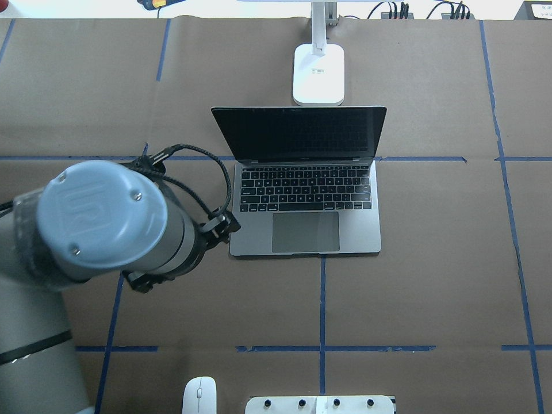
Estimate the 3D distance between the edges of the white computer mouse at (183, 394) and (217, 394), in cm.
5.9
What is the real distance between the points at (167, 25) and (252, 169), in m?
0.48
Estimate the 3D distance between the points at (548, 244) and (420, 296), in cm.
29.1
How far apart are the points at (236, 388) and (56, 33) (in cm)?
97.4
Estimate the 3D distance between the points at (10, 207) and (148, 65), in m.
0.79
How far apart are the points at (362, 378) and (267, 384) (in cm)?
17.5
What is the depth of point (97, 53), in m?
0.99
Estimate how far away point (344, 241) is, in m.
0.82
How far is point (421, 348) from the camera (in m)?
0.76
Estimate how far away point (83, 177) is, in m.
0.28
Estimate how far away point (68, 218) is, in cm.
27.7
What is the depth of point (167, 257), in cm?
37.3
